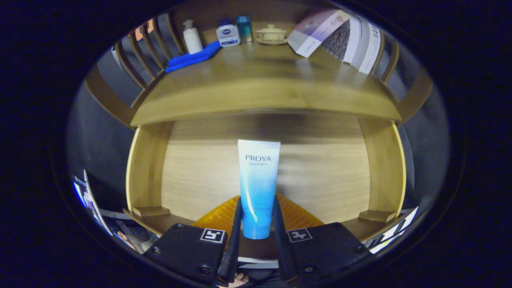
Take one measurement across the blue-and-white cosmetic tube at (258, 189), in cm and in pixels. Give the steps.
Physical size ≈ 3.5 cm
Edges: (240, 188), (275, 191)
Size in pixels = √((275 - 240)² + (191 - 188)²) = 35 px
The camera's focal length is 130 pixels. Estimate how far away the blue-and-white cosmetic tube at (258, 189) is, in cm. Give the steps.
Depth = focal length × physical size / size in pixels = 130 × 3.5 / 35 = 13.0 cm
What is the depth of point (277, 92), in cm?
14.7
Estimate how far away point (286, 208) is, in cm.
10.9
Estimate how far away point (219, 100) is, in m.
0.151
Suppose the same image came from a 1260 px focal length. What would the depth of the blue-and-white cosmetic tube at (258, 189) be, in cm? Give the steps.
Depth = focal length × physical size / size in pixels = 1260 × 3.5 / 35 = 126.0 cm
